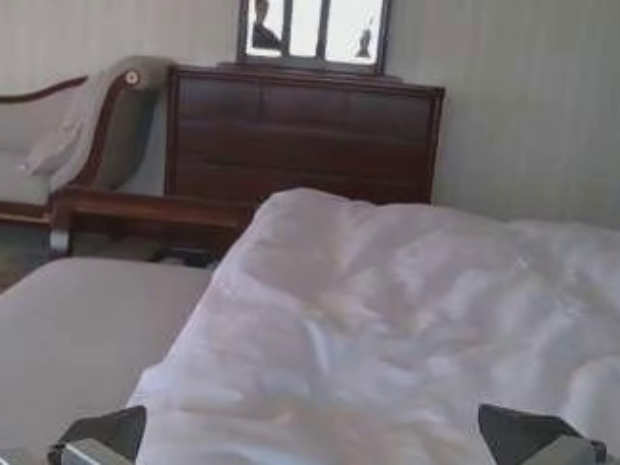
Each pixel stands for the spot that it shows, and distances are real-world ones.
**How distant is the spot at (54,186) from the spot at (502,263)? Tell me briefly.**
Roughly 2.22 metres in a straight line.

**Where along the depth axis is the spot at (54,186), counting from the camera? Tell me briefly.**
Close to 2.99 metres.

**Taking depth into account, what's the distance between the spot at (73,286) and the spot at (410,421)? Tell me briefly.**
About 0.99 metres apart.

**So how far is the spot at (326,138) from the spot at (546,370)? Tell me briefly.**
Best guess: 2.42 metres.

